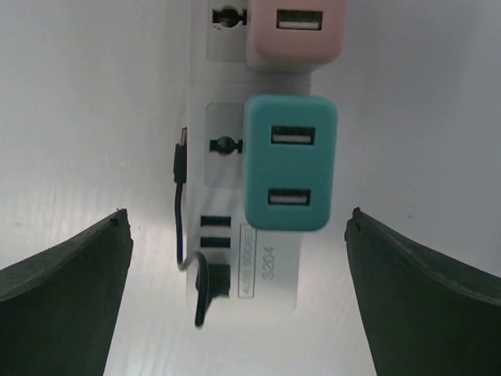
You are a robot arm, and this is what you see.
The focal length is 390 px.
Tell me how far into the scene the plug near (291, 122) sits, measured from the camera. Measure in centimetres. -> ~11 cm
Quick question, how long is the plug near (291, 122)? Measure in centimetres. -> ~4 cm
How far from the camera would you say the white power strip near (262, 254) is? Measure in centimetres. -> ~16 cm
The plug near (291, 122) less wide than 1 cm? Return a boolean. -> false
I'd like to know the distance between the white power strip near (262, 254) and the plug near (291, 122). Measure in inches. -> ~3 in
